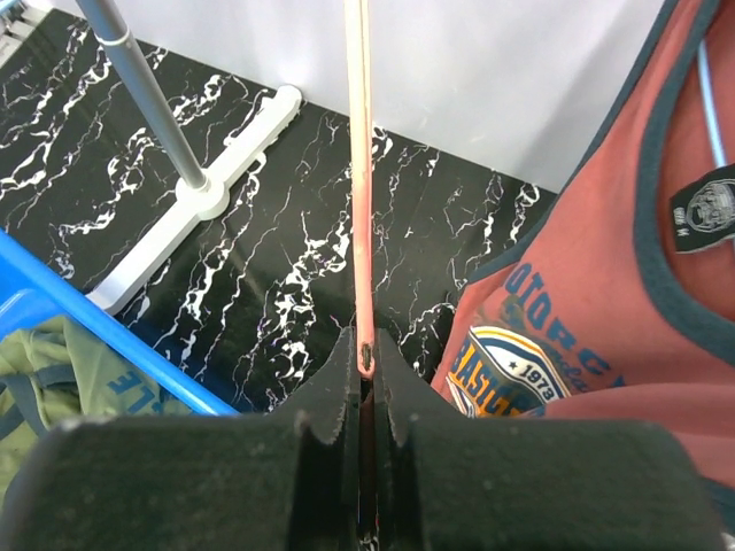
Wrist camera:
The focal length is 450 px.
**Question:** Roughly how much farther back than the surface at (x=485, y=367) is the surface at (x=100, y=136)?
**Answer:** 18.6 cm

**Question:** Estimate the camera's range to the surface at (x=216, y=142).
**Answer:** 58.6 cm

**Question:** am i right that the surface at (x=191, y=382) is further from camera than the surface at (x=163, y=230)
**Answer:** no

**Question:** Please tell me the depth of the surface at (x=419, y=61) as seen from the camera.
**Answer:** 48.1 cm

